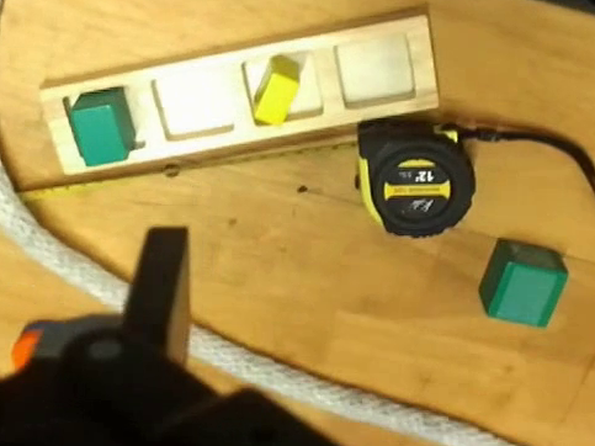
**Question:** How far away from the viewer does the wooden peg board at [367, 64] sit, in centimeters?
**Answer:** Roughly 49.0 centimeters.

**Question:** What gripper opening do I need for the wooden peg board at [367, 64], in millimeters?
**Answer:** Roughly 54 millimeters.

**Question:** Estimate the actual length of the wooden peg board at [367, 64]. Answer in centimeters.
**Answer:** Roughly 21.4 centimeters.

